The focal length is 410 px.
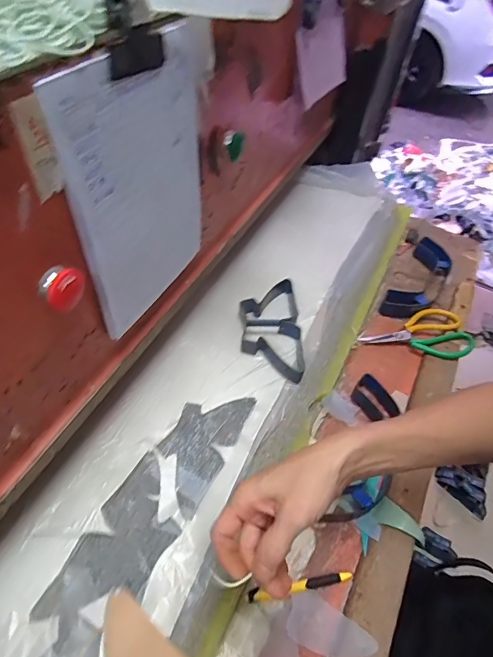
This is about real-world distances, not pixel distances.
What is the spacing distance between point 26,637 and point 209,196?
551 millimetres

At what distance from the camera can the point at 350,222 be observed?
3.166 ft

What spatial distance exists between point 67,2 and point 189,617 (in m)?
0.58

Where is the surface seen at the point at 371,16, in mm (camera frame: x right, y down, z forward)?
(252, -628, 821)

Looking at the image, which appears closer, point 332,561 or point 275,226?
point 332,561

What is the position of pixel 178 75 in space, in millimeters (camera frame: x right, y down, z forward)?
(-67, -252, 406)

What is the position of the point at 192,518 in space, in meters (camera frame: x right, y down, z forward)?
(-0.064, 0.228, 0.490)

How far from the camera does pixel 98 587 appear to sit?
0.44 metres

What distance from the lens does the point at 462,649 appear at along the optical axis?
37.5 centimetres

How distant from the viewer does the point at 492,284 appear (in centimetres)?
220.9

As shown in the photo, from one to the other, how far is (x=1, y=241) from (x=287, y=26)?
0.53 meters

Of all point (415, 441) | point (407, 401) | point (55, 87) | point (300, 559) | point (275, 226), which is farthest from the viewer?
point (275, 226)

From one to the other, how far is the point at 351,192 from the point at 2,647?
3.204 feet

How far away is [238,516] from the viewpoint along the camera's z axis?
353 mm

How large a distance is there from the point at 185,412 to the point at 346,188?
0.67 meters

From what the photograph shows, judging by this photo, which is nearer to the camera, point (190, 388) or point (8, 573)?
point (8, 573)

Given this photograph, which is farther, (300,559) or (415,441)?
(300,559)

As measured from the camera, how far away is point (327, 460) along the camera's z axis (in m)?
0.36

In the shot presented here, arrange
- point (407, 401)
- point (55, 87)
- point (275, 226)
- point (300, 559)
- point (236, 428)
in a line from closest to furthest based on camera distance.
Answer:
point (55, 87)
point (300, 559)
point (236, 428)
point (407, 401)
point (275, 226)

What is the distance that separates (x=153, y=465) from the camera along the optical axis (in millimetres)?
531

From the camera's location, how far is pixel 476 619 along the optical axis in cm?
38.6

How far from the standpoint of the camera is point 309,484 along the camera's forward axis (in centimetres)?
34.6

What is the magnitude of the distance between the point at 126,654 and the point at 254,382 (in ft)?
1.24
